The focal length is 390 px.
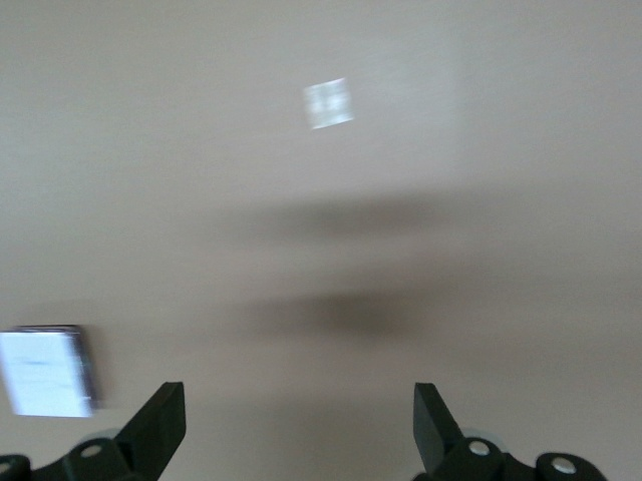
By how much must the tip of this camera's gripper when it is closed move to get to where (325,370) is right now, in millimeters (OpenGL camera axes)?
(12, -45, -167)

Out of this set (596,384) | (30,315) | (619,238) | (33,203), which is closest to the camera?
(619,238)

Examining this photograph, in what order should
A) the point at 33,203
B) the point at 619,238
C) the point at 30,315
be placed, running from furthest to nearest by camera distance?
the point at 30,315, the point at 33,203, the point at 619,238

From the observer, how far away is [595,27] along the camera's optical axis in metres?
0.249

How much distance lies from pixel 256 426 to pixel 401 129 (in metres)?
0.285

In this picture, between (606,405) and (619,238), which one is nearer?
(619,238)

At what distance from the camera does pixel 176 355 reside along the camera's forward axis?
346mm

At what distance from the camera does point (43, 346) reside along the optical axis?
1.116 ft

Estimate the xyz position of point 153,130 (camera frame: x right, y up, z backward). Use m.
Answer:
(-0.132, 0.089, -0.300)

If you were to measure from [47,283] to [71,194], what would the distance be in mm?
88

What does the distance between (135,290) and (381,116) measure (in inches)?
9.83

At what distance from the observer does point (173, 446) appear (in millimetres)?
140

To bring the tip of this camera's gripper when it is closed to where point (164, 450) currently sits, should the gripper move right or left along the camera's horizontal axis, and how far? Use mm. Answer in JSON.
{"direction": "left", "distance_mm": 44}

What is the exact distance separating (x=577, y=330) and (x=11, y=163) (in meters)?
0.476

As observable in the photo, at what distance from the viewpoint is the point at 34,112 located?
0.309 metres

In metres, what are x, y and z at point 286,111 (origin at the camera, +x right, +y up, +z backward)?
(-0.028, 0.098, -0.285)

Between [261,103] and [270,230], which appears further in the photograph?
[270,230]

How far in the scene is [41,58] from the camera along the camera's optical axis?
0.297 m

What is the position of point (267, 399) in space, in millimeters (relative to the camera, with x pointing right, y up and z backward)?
(-51, -138, -345)

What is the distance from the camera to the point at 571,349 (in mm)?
301

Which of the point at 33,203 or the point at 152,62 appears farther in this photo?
the point at 33,203

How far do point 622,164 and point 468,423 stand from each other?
0.231 metres

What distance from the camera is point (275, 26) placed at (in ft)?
0.893

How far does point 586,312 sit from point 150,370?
368 millimetres

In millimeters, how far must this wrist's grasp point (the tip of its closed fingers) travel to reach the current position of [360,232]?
158

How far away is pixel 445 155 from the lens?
279 mm

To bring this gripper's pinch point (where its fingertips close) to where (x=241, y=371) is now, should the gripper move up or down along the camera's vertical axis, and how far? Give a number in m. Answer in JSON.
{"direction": "down", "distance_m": 0.049}
